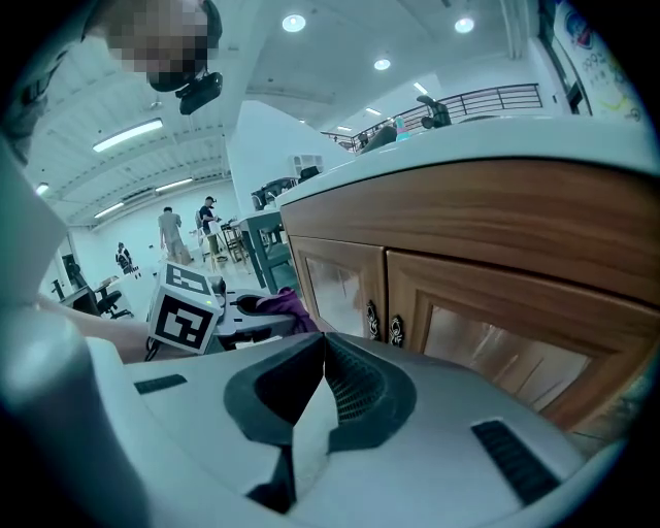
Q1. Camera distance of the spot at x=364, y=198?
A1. 0.157 metres

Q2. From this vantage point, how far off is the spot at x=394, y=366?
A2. 0.064 metres

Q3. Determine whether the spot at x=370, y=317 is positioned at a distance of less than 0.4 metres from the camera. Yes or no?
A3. yes

